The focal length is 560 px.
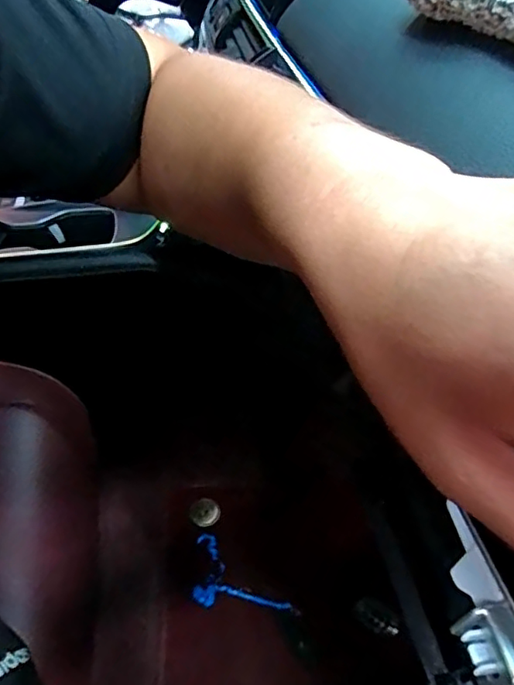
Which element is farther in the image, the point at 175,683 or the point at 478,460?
the point at 175,683

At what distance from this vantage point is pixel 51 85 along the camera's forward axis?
10.13 inches

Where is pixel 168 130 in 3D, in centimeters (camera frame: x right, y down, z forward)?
(-4.3, -10.4, 27.1)

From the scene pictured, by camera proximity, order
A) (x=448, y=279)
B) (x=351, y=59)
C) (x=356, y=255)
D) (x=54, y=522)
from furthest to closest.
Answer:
1. (x=54, y=522)
2. (x=351, y=59)
3. (x=356, y=255)
4. (x=448, y=279)

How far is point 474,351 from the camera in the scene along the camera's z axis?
108 millimetres

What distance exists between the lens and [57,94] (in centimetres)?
26.0

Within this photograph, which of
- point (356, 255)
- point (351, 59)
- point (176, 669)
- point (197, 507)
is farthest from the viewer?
point (197, 507)

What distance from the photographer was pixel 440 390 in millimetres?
119

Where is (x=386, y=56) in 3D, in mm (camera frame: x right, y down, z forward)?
(69, -152, 285)

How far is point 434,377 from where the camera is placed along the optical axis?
11.9 centimetres

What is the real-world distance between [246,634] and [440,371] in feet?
2.15

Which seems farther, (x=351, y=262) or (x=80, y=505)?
(x=80, y=505)

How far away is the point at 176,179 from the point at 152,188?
0.142 ft

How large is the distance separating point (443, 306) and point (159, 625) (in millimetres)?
677

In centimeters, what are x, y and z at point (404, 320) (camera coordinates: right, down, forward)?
(3.3, -0.5, 12.5)

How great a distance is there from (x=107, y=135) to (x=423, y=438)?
8.88 inches

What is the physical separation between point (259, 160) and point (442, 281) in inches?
4.00

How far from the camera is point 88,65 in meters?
0.27

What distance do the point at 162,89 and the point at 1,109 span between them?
0.262 ft

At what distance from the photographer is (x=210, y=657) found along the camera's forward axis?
0.66 m

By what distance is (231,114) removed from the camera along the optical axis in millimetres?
235

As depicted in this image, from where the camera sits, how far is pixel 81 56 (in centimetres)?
26.5

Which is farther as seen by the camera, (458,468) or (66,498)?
(66,498)
